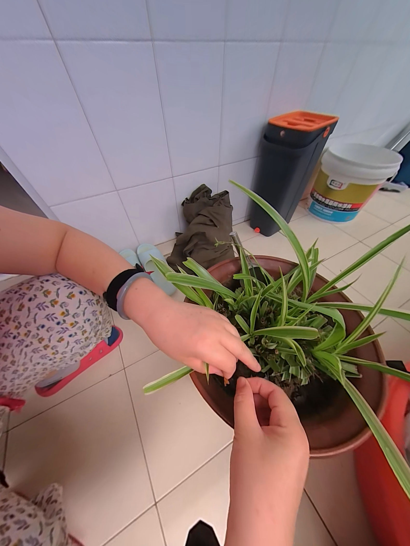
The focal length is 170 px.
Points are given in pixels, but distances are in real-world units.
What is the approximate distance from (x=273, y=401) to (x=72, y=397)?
1.954 feet

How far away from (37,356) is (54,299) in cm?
9.8

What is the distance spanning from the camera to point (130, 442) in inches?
17.57

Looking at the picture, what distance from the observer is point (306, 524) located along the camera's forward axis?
391mm

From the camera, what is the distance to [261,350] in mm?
290

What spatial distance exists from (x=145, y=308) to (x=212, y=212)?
0.55m

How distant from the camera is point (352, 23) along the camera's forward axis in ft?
2.16

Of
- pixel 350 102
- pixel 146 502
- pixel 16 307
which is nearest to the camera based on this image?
pixel 16 307

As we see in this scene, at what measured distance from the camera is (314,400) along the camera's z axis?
29.9 centimetres

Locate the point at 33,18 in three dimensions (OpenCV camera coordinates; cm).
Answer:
(-29.4, -43.6, 29.7)

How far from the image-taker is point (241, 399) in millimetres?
187

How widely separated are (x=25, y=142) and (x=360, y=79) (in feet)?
4.53

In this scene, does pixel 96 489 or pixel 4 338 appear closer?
pixel 4 338

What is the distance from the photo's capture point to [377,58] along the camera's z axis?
2.537 feet

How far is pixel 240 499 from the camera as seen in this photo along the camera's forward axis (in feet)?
0.44

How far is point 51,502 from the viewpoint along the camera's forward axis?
0.734 feet

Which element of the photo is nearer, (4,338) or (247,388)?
(247,388)

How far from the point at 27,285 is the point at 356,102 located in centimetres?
151.6

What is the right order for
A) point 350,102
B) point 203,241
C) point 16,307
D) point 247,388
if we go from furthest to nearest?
1. point 350,102
2. point 203,241
3. point 16,307
4. point 247,388

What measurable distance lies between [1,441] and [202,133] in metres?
1.45

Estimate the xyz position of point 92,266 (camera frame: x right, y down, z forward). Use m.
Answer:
(-0.161, -0.009, 0.249)

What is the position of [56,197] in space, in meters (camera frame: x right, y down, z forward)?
(-0.432, -0.220, 0.503)

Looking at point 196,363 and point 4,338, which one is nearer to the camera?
point 196,363
